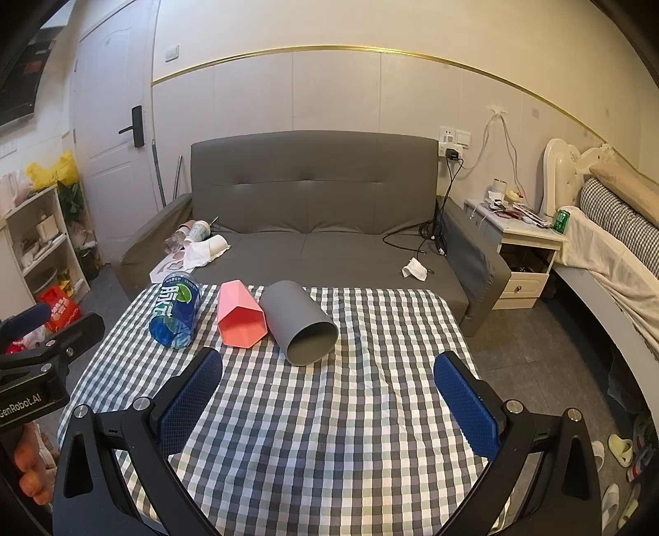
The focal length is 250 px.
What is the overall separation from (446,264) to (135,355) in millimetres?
980

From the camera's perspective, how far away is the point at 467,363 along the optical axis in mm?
297

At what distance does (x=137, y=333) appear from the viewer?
1.067 feet

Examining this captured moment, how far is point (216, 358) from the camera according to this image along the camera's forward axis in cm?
10.0

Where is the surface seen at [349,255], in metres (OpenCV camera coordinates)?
(0.073, -0.082, 0.950)

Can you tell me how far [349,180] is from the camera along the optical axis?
1031 millimetres

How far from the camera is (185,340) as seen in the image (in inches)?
12.86

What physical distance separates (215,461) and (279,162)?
3.528 feet

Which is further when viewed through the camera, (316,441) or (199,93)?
(199,93)

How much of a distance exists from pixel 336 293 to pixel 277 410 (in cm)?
22.1

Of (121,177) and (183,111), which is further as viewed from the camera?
(121,177)

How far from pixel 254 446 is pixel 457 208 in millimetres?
1134

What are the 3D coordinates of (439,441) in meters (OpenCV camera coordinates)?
(0.118, 0.176, 0.213)

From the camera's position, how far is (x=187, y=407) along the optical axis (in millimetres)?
70

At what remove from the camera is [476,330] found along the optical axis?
2.668ft

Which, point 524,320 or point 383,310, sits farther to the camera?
point 524,320

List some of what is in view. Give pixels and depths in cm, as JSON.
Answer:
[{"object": "grey sofa", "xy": [314, 198], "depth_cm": 106.6}, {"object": "grey round cup", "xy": [302, 321], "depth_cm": 27.5}, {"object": "pink faceted cup", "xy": [240, 314], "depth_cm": 32.7}, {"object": "nightstand", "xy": [523, 255], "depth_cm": 114.6}, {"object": "blue printed cup", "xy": [176, 316], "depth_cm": 28.8}]

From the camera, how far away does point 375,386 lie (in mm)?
276
